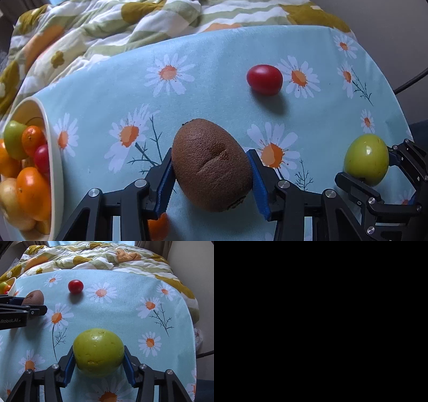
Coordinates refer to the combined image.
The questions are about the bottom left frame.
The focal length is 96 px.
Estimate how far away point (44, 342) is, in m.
0.140
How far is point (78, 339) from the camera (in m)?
0.095
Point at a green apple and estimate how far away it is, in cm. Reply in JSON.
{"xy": [98, 352], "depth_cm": 8.0}
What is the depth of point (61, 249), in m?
0.654
